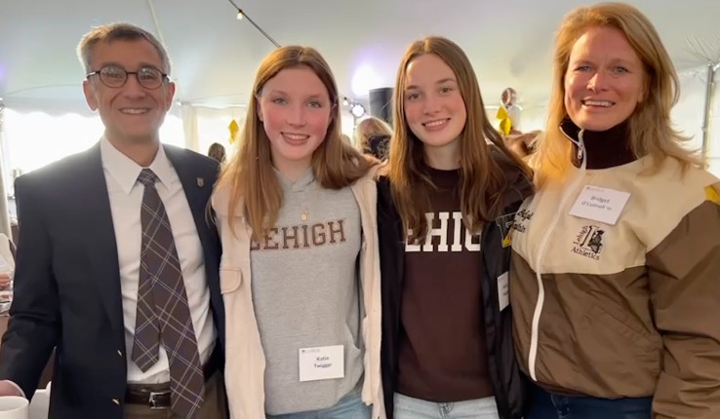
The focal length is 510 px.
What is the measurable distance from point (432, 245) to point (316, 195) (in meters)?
0.36

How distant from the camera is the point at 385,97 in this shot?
5.40m

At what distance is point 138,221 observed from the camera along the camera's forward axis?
1.34m

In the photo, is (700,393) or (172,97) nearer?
(700,393)

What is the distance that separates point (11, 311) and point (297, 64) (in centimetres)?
99

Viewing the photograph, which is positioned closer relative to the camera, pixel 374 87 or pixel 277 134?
pixel 277 134

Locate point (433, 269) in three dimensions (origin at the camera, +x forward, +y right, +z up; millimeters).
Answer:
(1456, 209, -170)

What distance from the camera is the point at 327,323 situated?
4.64ft

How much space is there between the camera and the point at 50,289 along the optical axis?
1308 millimetres

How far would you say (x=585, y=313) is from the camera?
48.7 inches

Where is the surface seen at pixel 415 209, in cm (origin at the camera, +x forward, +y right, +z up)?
(148, 16, 0)

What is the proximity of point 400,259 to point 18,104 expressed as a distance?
732cm

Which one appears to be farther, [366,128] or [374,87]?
[374,87]

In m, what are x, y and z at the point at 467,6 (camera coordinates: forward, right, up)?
(5.51, 1.16, 2.18)

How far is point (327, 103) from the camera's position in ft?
4.94

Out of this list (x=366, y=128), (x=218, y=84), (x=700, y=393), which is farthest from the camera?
(x=218, y=84)

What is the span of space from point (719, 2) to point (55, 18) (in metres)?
6.51

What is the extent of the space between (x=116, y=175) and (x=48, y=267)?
28 centimetres

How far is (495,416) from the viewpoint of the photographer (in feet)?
4.67

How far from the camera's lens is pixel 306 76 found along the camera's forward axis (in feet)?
4.81

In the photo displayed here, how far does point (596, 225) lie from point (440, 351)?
534 millimetres

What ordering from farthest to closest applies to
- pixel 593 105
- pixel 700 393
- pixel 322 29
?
pixel 322 29, pixel 593 105, pixel 700 393

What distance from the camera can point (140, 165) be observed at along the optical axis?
1421mm
